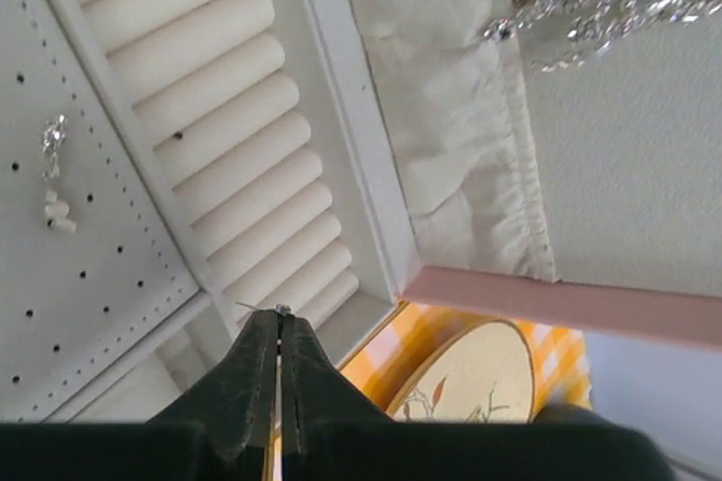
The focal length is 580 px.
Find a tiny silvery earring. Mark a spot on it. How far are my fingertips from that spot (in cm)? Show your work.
Where the fingertips would meet: pixel (277, 327), depth ≈ 14.9 cm
Tiny silvery earring: pixel (55, 133), depth ≈ 13.8 cm
Ahead = object depth - fingertip depth = 13.8 - 14.9 = -1.1 cm
Right of the fingertips ≈ -5.3 cm
Down from the fingertips ≈ -4.8 cm
Straight-line distance = √(ahead² + right² + down²) = √((-1.1)² + (-5.3)² + (-4.8)²) = 7.2 cm
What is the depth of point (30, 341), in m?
0.144
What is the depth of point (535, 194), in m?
0.187
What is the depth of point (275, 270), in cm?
20.3
